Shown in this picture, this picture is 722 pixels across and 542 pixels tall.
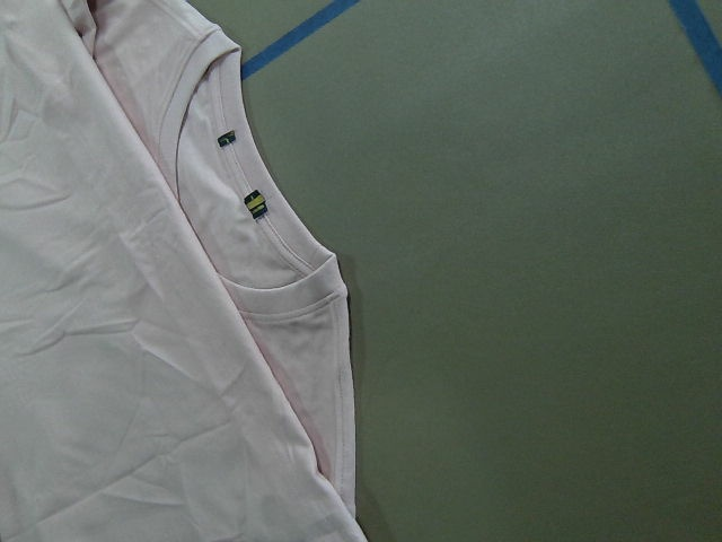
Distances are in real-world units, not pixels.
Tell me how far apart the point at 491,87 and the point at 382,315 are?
13.9 cm

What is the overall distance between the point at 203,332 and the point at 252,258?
60mm

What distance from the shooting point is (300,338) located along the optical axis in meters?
0.320

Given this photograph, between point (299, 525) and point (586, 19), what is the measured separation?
32.1 cm

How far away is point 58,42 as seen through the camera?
401 millimetres

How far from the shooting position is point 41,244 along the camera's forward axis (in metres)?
0.404

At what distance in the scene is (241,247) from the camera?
337mm

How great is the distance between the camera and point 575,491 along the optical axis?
0.262 m

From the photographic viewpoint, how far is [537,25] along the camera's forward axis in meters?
0.272

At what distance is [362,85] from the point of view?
30.7 cm

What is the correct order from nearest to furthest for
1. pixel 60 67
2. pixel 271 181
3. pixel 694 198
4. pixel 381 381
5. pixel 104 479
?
pixel 694 198, pixel 381 381, pixel 271 181, pixel 104 479, pixel 60 67

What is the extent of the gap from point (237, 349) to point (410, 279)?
4.72 inches

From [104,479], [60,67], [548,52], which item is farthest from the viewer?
[60,67]

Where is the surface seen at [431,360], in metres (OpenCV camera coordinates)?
(0.039, 0.051, 0.291)

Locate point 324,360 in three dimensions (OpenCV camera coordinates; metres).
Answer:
(-0.023, 0.055, 0.314)

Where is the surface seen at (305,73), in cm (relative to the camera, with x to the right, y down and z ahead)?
(-3.5, -12.0, 32.2)

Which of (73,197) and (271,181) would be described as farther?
(73,197)

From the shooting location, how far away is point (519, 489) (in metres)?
0.272

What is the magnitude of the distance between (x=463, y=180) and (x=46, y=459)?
0.372m

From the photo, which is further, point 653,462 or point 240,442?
point 240,442

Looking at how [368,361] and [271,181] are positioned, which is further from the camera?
[271,181]

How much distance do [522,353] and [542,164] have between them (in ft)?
0.325

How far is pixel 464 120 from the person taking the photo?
0.286 meters
